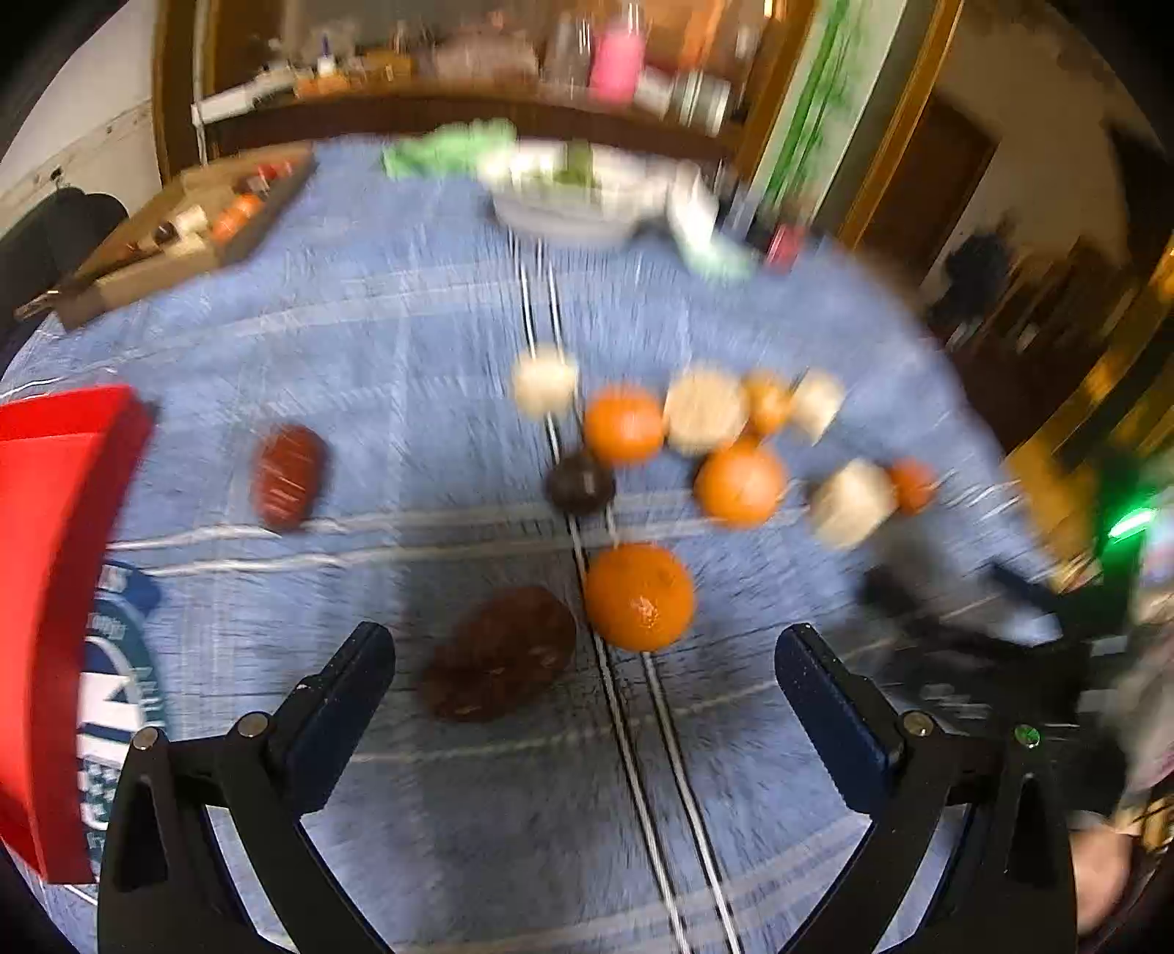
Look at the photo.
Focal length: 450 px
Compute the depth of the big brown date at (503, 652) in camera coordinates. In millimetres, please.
133
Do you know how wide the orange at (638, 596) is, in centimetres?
3.6
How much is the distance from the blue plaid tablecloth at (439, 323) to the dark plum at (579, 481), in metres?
0.134
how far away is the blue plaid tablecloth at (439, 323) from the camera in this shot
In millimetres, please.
227
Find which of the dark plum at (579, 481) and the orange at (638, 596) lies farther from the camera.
dark plum
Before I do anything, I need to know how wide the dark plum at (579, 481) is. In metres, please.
0.024
